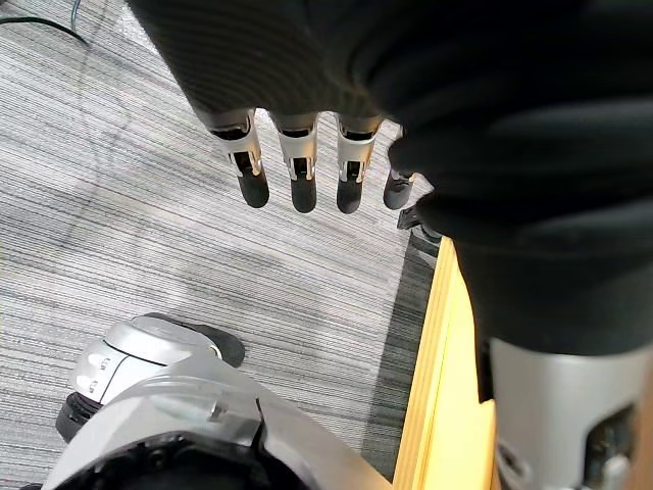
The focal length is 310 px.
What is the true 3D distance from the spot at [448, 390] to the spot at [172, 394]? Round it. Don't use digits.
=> nineteen inches
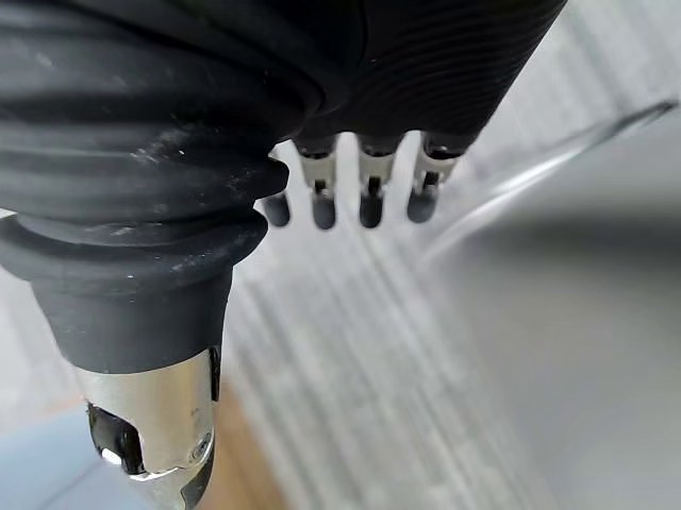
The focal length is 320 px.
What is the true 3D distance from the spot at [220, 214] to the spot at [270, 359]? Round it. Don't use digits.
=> twenty-seven inches
